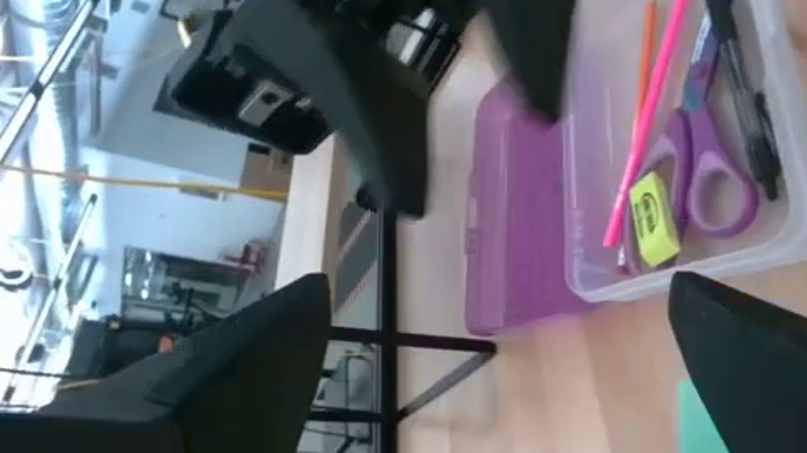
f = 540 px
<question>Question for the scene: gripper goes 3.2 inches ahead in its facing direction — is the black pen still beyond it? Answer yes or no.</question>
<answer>Yes.</answer>
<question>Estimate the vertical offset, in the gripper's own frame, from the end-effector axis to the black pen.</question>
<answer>Up by 0.5 inches.</answer>
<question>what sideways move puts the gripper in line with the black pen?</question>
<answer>Right by 5.2 inches.</answer>
